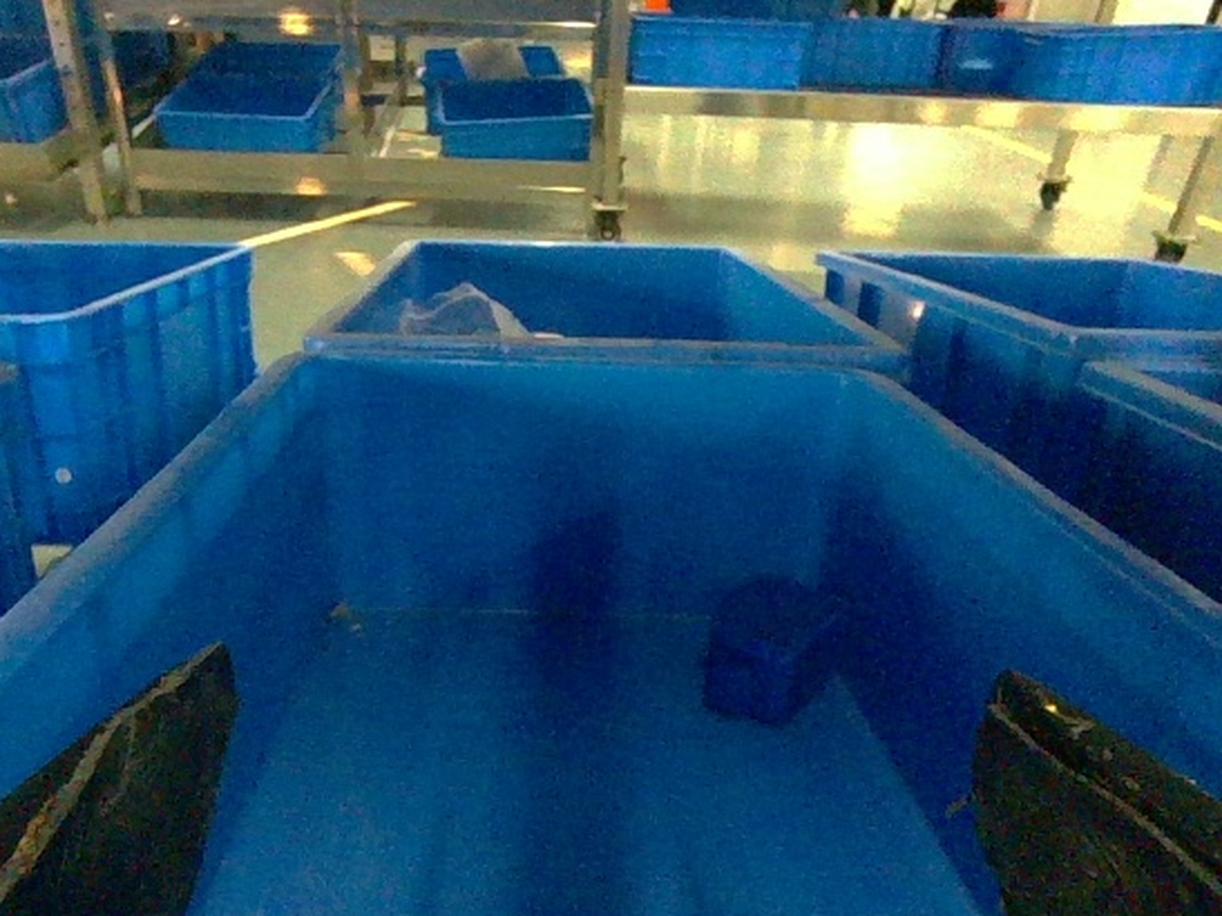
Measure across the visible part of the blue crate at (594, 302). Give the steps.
True size ~ 34.1 cm
Edges: (360, 293), (842, 312)
Size in the image = sqrt((842 - 360)**2 + (312 - 293)**2) = 482 px
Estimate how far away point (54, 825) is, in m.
0.071
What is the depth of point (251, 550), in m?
0.381
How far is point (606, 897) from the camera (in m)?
0.361
